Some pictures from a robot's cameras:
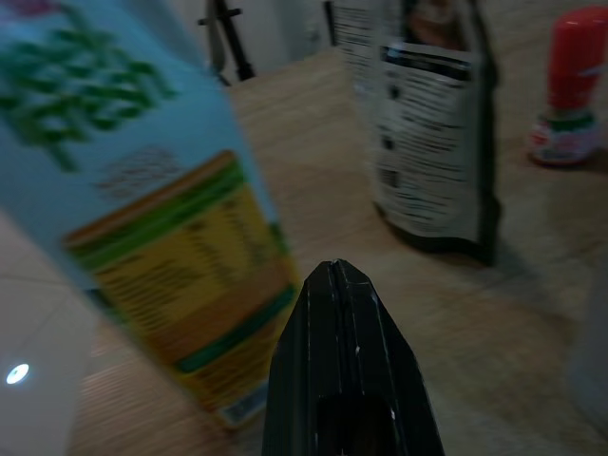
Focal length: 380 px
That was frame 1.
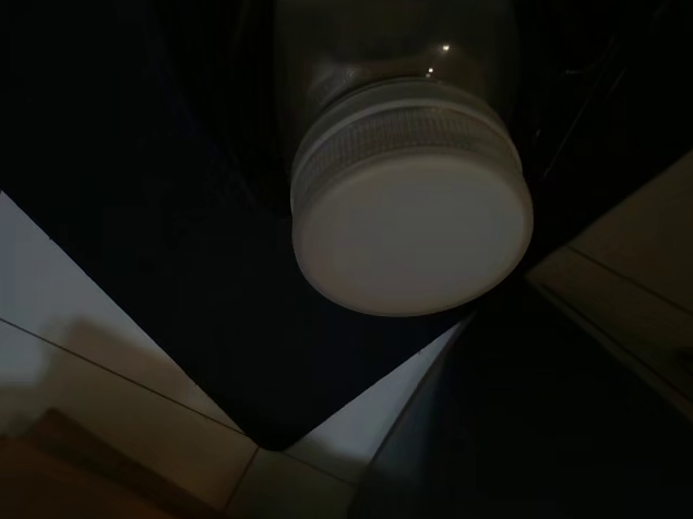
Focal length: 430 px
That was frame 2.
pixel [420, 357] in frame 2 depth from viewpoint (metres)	0.734
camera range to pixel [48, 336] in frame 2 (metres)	0.769
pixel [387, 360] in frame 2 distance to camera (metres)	0.737
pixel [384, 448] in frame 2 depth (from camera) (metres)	0.754
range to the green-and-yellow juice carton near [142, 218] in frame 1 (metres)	0.103
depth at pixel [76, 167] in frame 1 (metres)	0.091
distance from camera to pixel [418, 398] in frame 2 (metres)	0.741
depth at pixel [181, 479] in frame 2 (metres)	0.815
